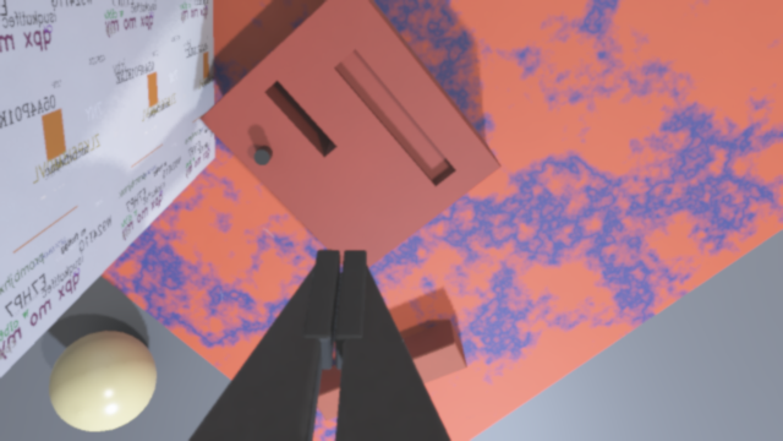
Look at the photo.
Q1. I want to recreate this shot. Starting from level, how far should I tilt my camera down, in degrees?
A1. 67°.

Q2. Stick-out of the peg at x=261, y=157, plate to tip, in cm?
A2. 0.8cm.

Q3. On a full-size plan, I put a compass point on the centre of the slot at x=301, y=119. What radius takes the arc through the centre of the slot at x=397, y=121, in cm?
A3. 4.4cm.

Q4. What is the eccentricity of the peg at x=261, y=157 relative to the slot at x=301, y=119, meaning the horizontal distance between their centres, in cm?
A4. 2.4cm.

